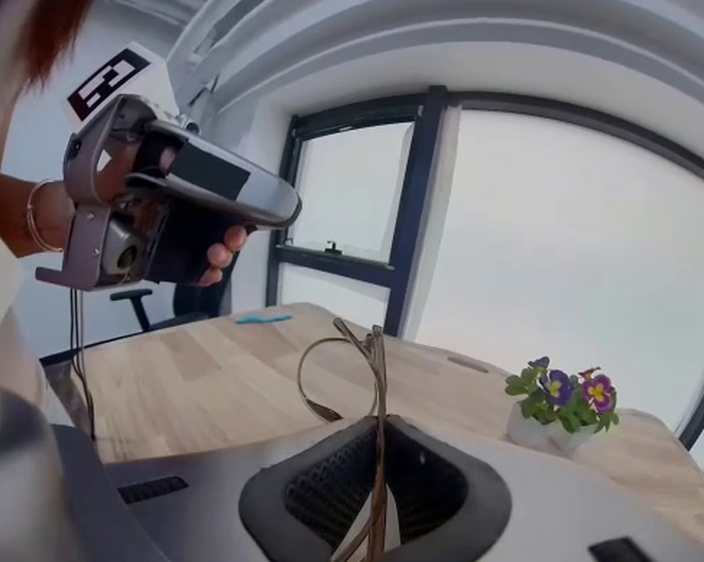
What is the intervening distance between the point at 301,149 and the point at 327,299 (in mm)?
974

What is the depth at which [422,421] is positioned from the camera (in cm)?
31.2

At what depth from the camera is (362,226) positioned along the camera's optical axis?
3.699 ft

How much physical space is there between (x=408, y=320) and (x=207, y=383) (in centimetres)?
86.5

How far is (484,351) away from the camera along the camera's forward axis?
82.0 cm

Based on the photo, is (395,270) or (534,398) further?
(395,270)

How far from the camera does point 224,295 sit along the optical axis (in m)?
1.095

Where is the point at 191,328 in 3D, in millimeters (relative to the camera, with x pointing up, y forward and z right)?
(-117, 528, -442)

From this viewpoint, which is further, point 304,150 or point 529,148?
point 304,150

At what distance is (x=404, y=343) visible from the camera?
632 millimetres

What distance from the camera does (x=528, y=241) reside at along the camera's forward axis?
71.1cm

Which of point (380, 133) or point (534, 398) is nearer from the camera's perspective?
point (534, 398)

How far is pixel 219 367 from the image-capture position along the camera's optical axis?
0.394 meters

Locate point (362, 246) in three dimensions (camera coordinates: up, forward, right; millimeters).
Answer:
(181, 1137, 51)

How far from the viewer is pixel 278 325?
64.5 cm

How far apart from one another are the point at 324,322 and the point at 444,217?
2.238ft

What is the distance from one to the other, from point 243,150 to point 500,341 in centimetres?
167.1
